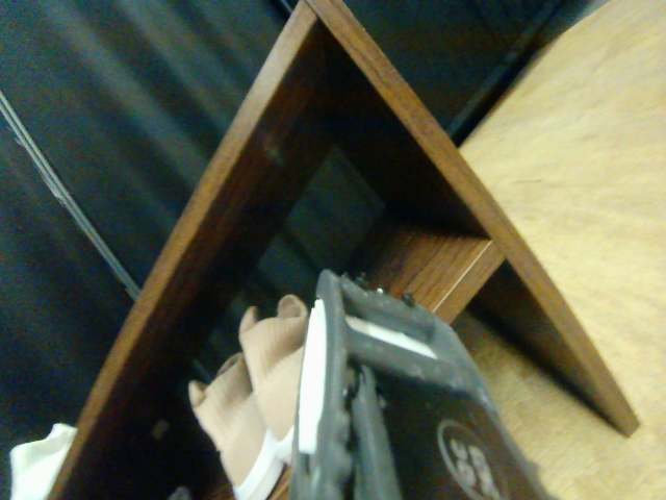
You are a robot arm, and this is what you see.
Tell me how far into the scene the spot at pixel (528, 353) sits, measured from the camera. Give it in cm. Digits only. 24.4
